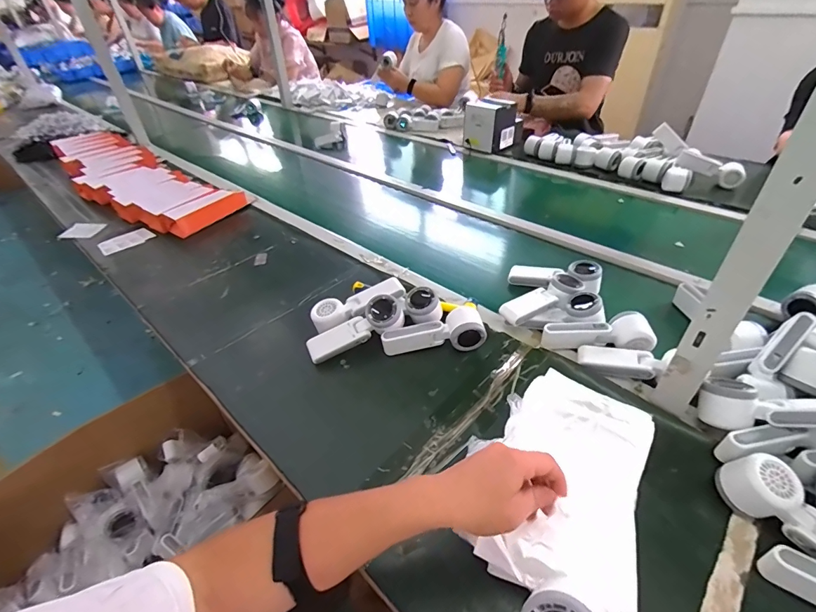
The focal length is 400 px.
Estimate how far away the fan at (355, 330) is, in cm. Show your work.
Edges: (308, 349), (400, 305)
Physical size ≈ 17.0 cm
Apparent size = √((400 − 308)² + (349 − 305)²) = 102 px
Depth = focal length × physical size ÷ apparent size = 400 × 17.0 ÷ 102 = 66.7 cm
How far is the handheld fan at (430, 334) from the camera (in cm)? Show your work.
Edges: (386, 354), (482, 321)
Physical size ≈ 16.9 cm
Apparent size = √((482 − 386)² + (354 − 321)²) = 102 px
Depth = focal length × physical size ÷ apparent size = 400 × 16.9 ÷ 102 = 66.3 cm
